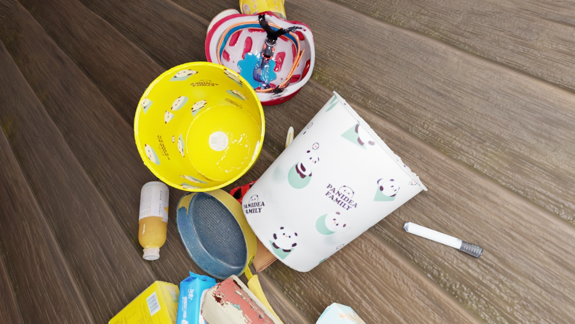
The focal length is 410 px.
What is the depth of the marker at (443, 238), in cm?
69.4
